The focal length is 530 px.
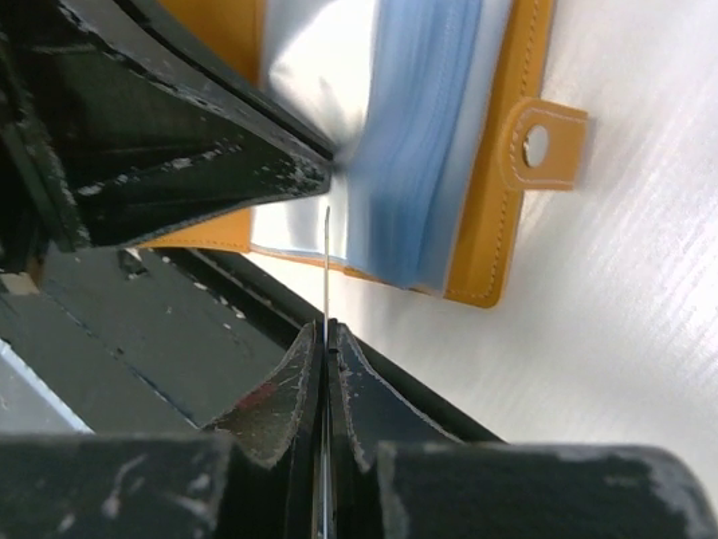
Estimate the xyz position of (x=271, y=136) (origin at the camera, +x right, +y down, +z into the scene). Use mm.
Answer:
(-26, -40, 155)

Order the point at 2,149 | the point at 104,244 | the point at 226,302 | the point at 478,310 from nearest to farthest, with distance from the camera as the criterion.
the point at 2,149 < the point at 104,244 < the point at 478,310 < the point at 226,302

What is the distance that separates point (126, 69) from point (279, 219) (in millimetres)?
82

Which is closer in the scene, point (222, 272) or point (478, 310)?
point (478, 310)

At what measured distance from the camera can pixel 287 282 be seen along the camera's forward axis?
0.694 feet

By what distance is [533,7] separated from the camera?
14.9 centimetres

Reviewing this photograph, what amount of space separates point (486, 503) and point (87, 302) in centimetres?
27.3

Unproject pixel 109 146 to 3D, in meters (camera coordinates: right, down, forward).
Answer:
(-0.068, -0.034, 0.141)

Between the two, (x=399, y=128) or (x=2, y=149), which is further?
(x=399, y=128)

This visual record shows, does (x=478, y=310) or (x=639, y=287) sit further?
(x=478, y=310)

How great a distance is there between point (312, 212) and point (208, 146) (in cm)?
4.9

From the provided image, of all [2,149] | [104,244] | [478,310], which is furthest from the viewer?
[478,310]

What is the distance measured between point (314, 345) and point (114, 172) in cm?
7.6

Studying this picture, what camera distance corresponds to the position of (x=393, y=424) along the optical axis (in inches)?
3.16

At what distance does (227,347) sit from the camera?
22.9 cm

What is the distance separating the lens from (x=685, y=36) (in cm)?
13.8

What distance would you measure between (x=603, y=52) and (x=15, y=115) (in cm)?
15.2

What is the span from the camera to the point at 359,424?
80 mm

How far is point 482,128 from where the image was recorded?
0.161 m

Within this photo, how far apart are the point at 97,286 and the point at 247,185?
13.7 cm

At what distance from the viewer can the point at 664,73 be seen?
141 mm

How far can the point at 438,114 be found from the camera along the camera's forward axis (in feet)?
0.534

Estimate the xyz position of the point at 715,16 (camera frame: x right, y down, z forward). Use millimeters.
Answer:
(90, -64, 134)
